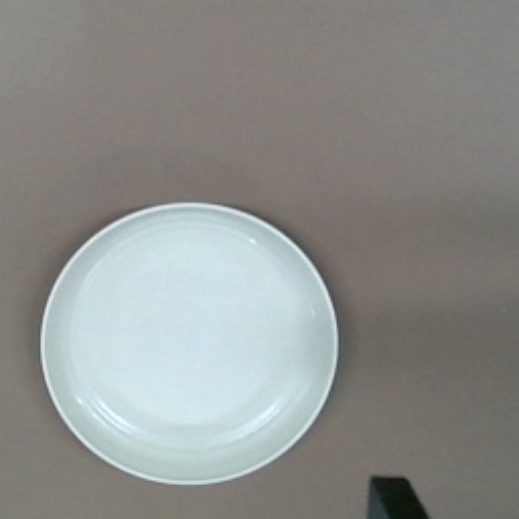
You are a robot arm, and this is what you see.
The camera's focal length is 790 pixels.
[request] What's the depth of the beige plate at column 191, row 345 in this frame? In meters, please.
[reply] 0.544 m
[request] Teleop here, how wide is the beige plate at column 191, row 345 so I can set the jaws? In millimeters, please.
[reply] 201 mm
